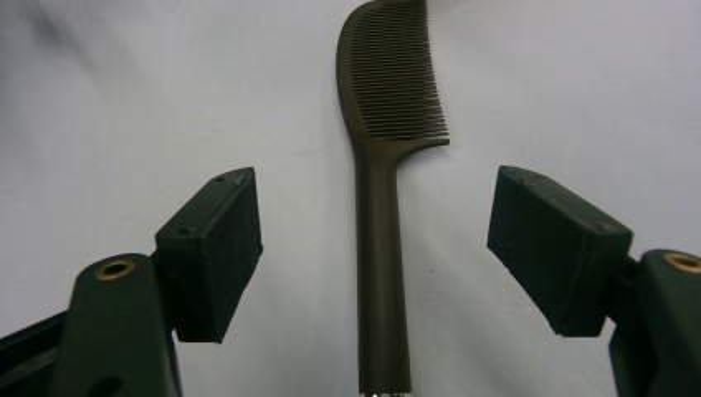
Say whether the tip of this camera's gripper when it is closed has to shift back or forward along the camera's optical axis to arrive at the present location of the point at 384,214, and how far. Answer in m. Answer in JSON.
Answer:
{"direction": "forward", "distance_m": 0.044}

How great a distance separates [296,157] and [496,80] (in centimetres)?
10.9

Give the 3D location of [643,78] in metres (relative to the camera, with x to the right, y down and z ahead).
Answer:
(0.139, -0.057, 0.169)

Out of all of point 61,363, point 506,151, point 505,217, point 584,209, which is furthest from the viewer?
point 506,151

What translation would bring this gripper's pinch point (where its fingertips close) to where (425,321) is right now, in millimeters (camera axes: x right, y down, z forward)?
(22, 43, 33)

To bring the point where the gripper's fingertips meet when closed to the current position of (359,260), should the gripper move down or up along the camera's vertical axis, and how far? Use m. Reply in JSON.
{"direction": "down", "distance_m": 0.020}

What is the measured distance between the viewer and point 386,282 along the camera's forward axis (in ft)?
0.469

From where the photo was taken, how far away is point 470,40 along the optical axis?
0.194 meters

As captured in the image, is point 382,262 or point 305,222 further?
point 305,222

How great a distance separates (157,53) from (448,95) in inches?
7.41

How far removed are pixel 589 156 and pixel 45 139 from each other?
0.304m

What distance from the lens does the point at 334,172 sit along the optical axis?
6.97 inches

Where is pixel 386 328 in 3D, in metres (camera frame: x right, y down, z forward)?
(0.014, 0.049, 0.135)

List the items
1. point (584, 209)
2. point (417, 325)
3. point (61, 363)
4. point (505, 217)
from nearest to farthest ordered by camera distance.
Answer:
point (61, 363) → point (584, 209) → point (505, 217) → point (417, 325)

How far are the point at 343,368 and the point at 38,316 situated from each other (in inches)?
6.13

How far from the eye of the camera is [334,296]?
0.507ft

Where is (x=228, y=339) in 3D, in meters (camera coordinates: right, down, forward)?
(-0.053, 0.062, 0.156)

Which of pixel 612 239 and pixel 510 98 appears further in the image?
pixel 510 98

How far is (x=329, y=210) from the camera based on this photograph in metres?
0.170

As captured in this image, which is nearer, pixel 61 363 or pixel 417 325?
pixel 61 363

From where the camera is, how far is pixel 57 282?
0.183 metres

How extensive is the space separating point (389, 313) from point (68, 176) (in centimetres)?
20.1

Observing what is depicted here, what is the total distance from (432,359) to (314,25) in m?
0.193

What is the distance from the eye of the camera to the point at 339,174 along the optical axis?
0.579 ft

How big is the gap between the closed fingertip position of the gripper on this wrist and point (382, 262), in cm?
4.0

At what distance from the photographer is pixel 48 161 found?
0.216 meters

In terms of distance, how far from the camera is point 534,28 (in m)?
0.190
